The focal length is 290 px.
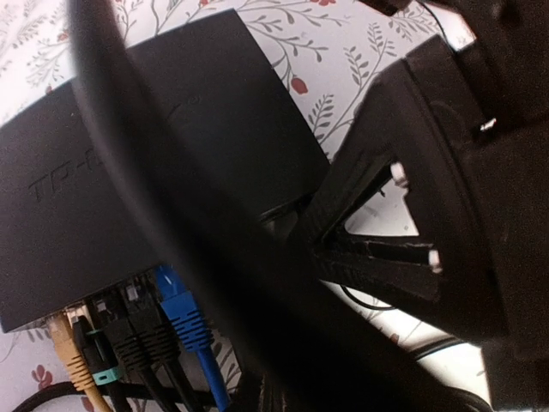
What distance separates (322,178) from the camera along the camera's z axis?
104 mm

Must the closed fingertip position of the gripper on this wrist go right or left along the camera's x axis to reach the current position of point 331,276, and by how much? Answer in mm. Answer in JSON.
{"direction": "right", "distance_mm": 20}

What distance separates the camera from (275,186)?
0.10 metres

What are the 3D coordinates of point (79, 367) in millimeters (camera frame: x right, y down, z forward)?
(-80, 69, 89)

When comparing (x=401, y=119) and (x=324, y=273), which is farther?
(x=324, y=273)

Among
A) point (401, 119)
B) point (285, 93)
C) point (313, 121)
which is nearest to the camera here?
point (401, 119)

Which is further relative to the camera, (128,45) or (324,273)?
(128,45)

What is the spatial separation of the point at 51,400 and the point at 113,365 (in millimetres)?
63

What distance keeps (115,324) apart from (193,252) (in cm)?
4.4

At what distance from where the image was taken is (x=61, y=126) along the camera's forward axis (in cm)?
10.3

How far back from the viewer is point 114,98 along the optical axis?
0.352 ft

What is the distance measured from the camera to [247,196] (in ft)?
0.33

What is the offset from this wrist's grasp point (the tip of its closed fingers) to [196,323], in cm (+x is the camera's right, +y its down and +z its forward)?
(-2.8, -0.8, 0.4)

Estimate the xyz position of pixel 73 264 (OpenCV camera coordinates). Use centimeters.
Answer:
(-7.5, 2.4, 9.1)

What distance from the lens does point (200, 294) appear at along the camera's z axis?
3.88 inches

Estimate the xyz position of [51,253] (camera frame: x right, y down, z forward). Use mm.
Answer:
(-87, 20, 91)

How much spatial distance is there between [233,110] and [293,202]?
4.2 cm

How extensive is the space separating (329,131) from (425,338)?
109 millimetres

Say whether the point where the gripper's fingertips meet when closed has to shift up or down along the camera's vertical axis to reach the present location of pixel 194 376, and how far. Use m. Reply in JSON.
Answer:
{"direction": "down", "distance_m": 0.023}

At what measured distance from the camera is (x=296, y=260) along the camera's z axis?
10.9cm

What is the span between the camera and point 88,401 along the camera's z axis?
0.325 feet

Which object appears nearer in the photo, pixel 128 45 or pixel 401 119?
pixel 401 119

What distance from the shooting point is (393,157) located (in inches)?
2.31

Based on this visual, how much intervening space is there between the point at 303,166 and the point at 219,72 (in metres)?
0.05

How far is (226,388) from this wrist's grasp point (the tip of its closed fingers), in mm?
28

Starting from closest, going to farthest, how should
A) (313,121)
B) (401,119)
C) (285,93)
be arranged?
(401,119)
(285,93)
(313,121)

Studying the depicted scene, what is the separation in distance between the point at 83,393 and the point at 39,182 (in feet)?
0.33
